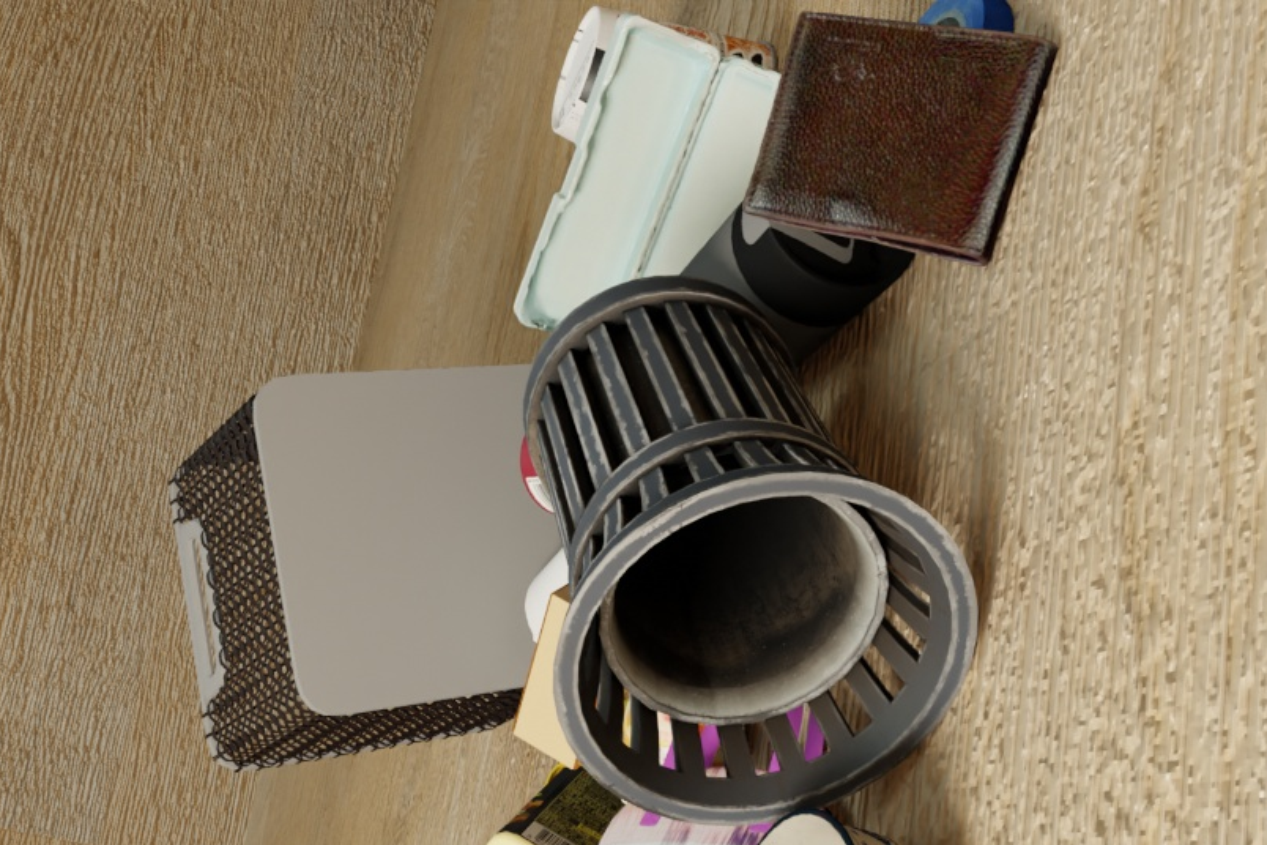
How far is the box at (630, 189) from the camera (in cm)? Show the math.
Edge pixels: (628, 14), (550, 329)
Actual size ~ 20.2 cm
Apparent size = sqrt((628 - 550)**2 + (329 - 14)**2) = 325 px
Focal length ~ 1450 px
Distance = focal length * actual size / apparent size = 1450 * 20.2 / 325 = 90.1 cm
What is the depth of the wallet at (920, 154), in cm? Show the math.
Edge pixels: (777, 91), (1019, 164)
Actual size ~ 11.4 cm
Apparent size = sqrt((1019 - 777)**2 + (164 - 91)**2) = 253 px
Distance = focal length * actual size / apparent size = 1450 * 11.4 / 253 = 65.3 cm
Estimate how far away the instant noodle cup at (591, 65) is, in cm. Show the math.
Edge pixels: (551, 129), (775, 49)
Actual size ~ 16.4 cm
Apparent size = sqrt((775 - 551)**2 + (129 - 49)**2) = 238 px
Distance = focal length * actual size / apparent size = 1450 * 16.4 / 238 = 99.9 cm
